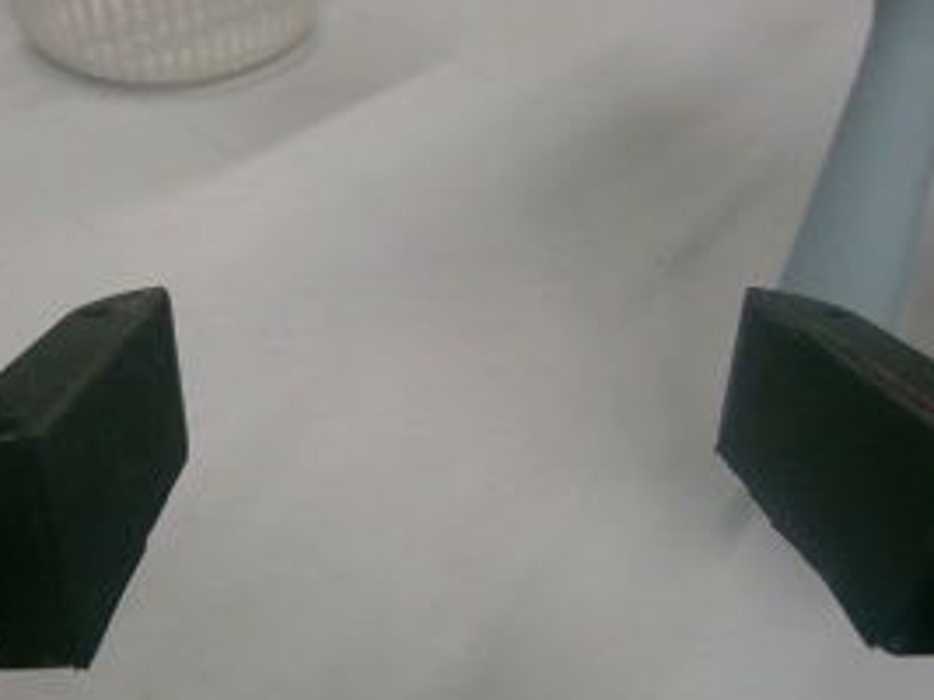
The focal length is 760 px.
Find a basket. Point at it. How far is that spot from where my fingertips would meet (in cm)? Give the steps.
Where the fingertips would meet: pixel (450, 352), depth ≈ 10.8 cm
Basket: pixel (145, 26), depth ≈ 27.8 cm
Ahead = object depth - fingertip depth = 27.8 - 10.8 = 17.0 cm
Right of the fingertips ≈ -10.5 cm
Down from the fingertips ≈ -12.8 cm
Distance = √(ahead² + right² + down²) = √(17.0² + (-10.5)² + (-12.8)²) = 23.7 cm
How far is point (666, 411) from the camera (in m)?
0.224
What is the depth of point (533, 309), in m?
0.245
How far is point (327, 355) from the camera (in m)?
0.224
